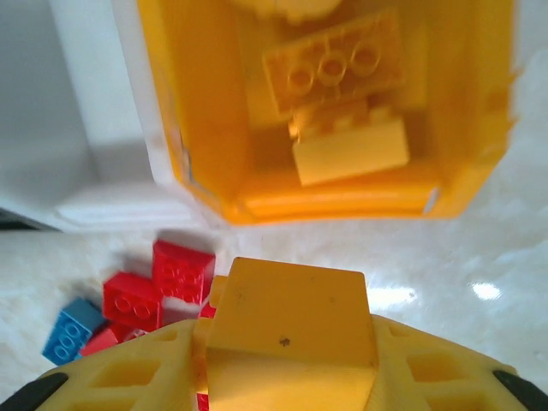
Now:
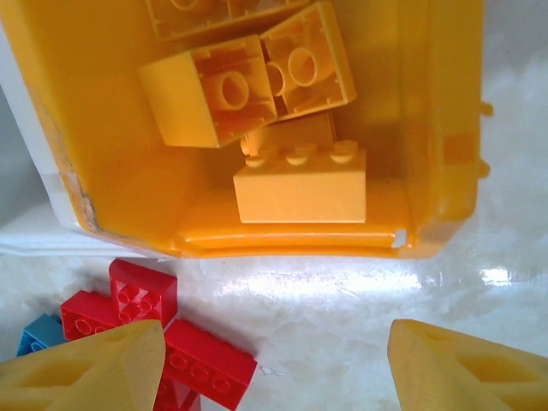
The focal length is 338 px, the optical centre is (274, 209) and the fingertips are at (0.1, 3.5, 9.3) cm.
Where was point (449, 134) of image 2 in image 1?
[491, 90]
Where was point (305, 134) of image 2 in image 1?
[347, 114]
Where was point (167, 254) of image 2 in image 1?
[225, 220]
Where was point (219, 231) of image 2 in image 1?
[276, 195]
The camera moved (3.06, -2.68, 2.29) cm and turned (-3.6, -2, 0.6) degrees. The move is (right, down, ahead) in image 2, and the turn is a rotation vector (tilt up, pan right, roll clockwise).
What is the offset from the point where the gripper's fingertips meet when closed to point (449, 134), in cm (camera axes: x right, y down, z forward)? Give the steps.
Same point in image 1: (491, 90)
Lens distortion: small
With the camera's turn undone = (491, 90) rotated by (3.6, 2, -0.6) degrees = (512, 60)
Parallax in y = 60 − 134 = -74 px
Pixels from centre = 60 − 209 = -149 px
Depth = (focal length × move down − pixels from centre × move ahead) ÷ parallax = (338 × (-2.68) − (-149) × 2.29) ÷ (-74) = (-905.84 − (-341.21)) ÷ (-74) = -564.63 ÷ (-74) = 7.6 cm
Right of the camera = (x − centre x) × depth ÷ focal length = (449 − 274) × 7.6 ÷ 338 = 3.9 cm
Down from the camera = (y − centre y) × depth ÷ focal length = (134 − 209) × 7.6 ÷ 338 = -1.7 cm
From the fingertips = (right, down, depth) − fingertips = (3.9, -1.7, 7.6) − (0.1, 3.5, 9.3) = (3.8, -5.2, -1.7) cm
Between the fingers? no
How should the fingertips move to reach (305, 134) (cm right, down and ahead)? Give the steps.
Same point in image 1: (347, 114)
Lens distortion: small
With the camera's turn undone = (347, 114) rotated by (3.6, 2, -0.6) degrees = (360, 89)
Parallax in x = 360 − 305 = 55 px
Pixels from centre = 360 − 274 = 86 px
Depth = (focal length × move right − pixels from centre × move ahead) ÷ parallax = (338 × 3.06 − 86 × 2.29) ÷ 55 = (1034.28 − 196.94) ÷ 55 = 837.34 ÷ 55 = 15.2 cm
Right of the camera = (x − centre x) × depth ÷ focal length = (305 − 274) × 15.2 ÷ 338 = 1.4 cm
Down from the camera = (y − centre y) × depth ÷ focal length = (134 − 209) × 15.2 ÷ 338 = -3.4 cm
From the fingertips = (right, down, depth) − fingertips = (1.4, -3.4, 15.2) − (0.1, 3.5, 9.3) = (1.3, -6.9, 5.9) cm
Between the fingers? no
